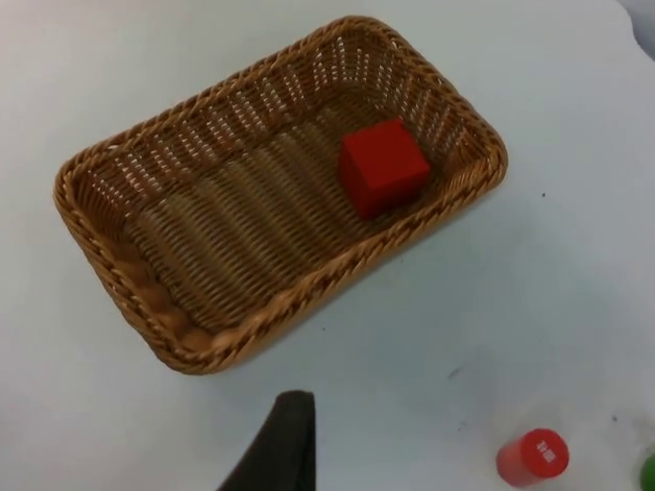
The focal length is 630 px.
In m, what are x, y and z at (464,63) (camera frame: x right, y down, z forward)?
(0.127, -0.169, 0.598)

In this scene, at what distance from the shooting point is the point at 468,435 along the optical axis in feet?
1.44

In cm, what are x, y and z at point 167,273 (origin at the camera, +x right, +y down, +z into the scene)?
(-11.9, 2.1, 47.3)

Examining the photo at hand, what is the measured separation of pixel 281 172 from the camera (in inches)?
20.44

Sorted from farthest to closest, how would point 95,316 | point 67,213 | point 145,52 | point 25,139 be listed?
point 145,52, point 25,139, point 95,316, point 67,213

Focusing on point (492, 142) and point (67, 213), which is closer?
point (67, 213)

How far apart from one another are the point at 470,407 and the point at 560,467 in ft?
0.28

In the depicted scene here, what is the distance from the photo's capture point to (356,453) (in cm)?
43.0

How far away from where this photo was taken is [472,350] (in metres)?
0.47

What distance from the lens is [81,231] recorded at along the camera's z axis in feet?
1.41

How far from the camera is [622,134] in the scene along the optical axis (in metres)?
0.56

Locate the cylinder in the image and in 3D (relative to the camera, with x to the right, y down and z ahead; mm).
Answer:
[532,456], at (121, 125, 375)

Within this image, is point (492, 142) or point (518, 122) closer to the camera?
point (492, 142)

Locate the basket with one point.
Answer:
(108,266)

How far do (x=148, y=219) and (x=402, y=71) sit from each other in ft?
0.77

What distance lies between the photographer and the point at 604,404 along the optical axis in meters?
0.45

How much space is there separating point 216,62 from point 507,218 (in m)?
0.29

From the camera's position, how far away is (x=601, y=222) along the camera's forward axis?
20.54 inches

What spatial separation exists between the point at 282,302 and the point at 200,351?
0.200 feet
